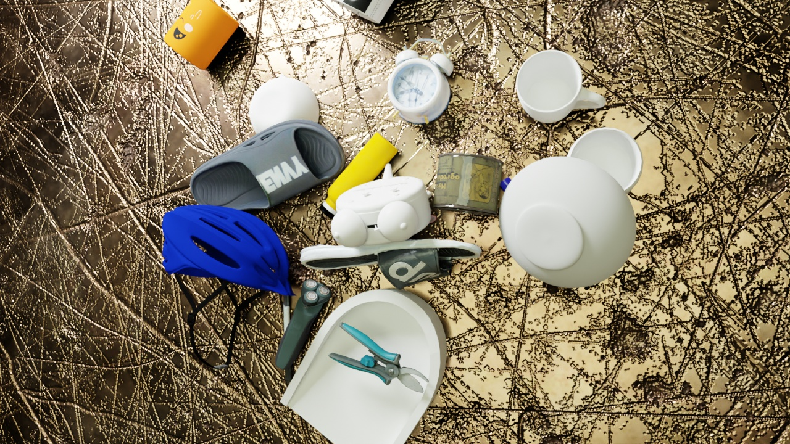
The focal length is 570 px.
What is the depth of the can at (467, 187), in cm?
77.8
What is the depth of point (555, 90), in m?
0.712
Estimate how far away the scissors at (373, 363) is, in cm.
79.4
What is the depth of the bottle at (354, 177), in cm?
84.9
